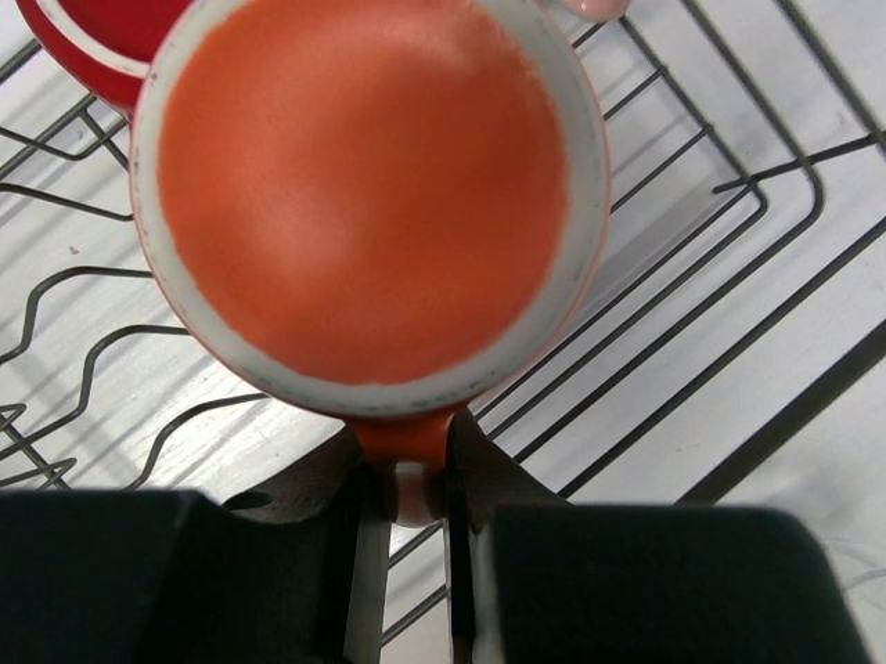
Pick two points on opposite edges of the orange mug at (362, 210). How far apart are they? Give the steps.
Real span: about 6.6 cm
Edges: (133, 210), (608, 210)
Apparent span = 608 - 133 = 475 px
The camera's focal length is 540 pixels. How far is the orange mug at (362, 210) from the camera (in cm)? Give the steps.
Depth = focal length * real span / apparent span = 540 * 6.6 / 475 = 7.5 cm
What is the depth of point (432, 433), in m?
0.097
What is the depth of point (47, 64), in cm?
22.8
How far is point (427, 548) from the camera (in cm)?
25.3
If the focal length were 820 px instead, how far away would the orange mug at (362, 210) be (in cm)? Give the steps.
Depth = focal length * real span / apparent span = 820 * 6.6 / 475 = 11.4 cm
